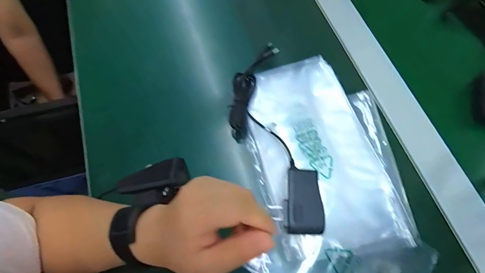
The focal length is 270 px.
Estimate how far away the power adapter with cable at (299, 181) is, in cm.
35.3
